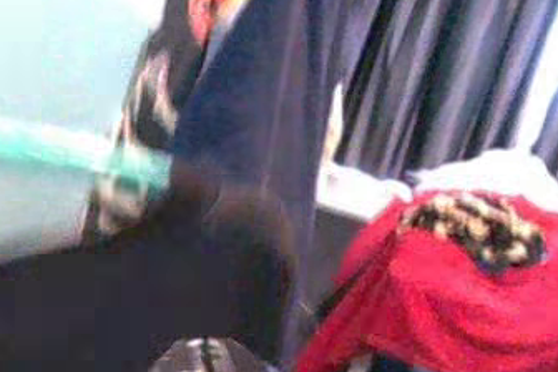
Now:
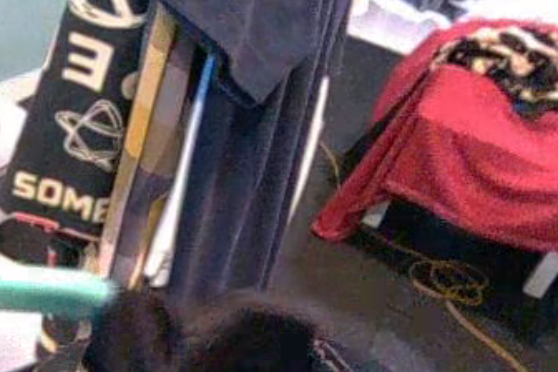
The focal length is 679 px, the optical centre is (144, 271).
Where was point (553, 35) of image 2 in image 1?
[502, 201]
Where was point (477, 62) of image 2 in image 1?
[437, 225]
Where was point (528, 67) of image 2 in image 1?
[485, 229]
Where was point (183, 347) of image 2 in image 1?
moved
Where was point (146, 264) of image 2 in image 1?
out of view
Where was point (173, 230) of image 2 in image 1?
out of view
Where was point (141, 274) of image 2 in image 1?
out of view
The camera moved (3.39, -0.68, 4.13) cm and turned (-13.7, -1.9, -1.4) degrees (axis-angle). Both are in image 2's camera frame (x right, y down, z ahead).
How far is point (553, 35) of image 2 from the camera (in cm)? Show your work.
Match in image 1: (502, 201)
Lens distortion: small
Corrected for the turn = (502, 201) rotated by (13.7, 1.9, 1.4) degrees = (556, 36)
Disparity in x = 556 - 553 = 3 px, too small to triangulate
Depth ≈ 147.0 cm
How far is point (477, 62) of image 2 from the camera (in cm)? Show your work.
Match in image 1: (437, 225)
Lens distortion: small
Corrected for the turn = (437, 225) rotated by (13.7, 1.9, 1.4) degrees = (482, 62)
Disparity in x = 482 - 477 = 5 px, too small to triangulate
Depth ≈ 143.2 cm
